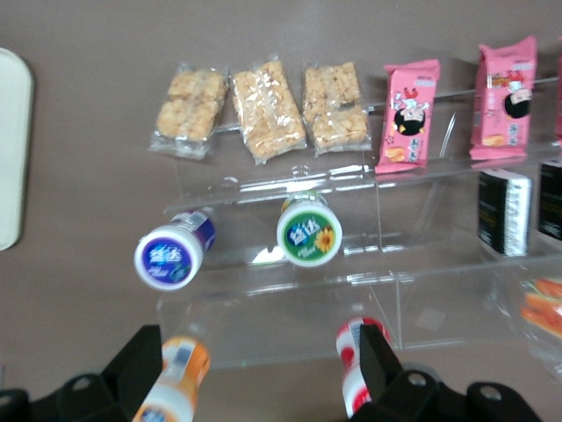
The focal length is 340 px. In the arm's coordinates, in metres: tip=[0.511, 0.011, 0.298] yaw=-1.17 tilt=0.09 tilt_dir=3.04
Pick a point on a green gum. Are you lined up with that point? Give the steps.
Green gum: pixel (309, 232)
Spot straight below the gripper: (280, 241)
Offset right in the image ~ 0.024 m
Offset up in the image ~ 0.008 m
Image right, in the arm's axes = (cos(yaw), sin(yaw)) = (cos(-1.17), sin(-1.17)) = (0.390, -0.921)
Image up, in the arm's axes = (-sin(yaw), cos(yaw)) = (0.921, 0.390)
Move = offset right * image right + offset up * image up = 0.024 * (0.390, -0.921) + 0.008 * (0.921, 0.390) = (0.017, -0.019) m
New position = tip + move = (0.511, 0.011) + (0.017, -0.019) = (0.528, -0.008) m
Length of the move = sqrt(0.017**2 + (-0.019)**2) = 0.025 m
Lined up (within 0.02 m)? 0.025 >= 0.02, so no
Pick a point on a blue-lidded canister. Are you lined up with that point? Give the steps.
Blue-lidded canister: pixel (171, 255)
Spot straight below the gripper: (280, 241)
Offset right in the image ~ -0.094 m
Offset up in the image ~ -0.009 m
Image right, in the arm's axes = (cos(yaw), sin(yaw)) = (cos(-1.17), sin(-1.17)) = (0.390, -0.921)
Image up, in the arm's axes = (-sin(yaw), cos(yaw)) = (0.921, 0.390)
Move = offset right * image right + offset up * image up = -0.094 * (0.390, -0.921) + (-0.009) * (0.921, 0.390) = (-0.045, 0.083) m
New position = tip + move = (0.511, 0.011) + (-0.045, 0.083) = (0.466, 0.094) m
Length of the move = sqrt((-0.045)**2 + 0.083**2) = 0.094 m
Lined up (within 0.02 m)? 0.094 >= 0.02, so no
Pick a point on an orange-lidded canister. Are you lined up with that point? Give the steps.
Orange-lidded canister: pixel (176, 382)
Spot straight below the gripper: (280, 241)
Offset right in the image ~ -0.084 m
Offset up in the image ~ -0.104 m
Image right, in the arm's axes = (cos(yaw), sin(yaw)) = (cos(-1.17), sin(-1.17)) = (0.390, -0.921)
Image up, in the arm's axes = (-sin(yaw), cos(yaw)) = (0.921, 0.390)
Move = offset right * image right + offset up * image up = -0.084 * (0.390, -0.921) + (-0.104) * (0.921, 0.390) = (-0.129, 0.037) m
New position = tip + move = (0.511, 0.011) + (-0.129, 0.037) = (0.382, 0.048) m
Length of the move = sqrt((-0.129)**2 + 0.037**2) = 0.134 m
Lined up (within 0.02 m)? 0.134 >= 0.02, so no
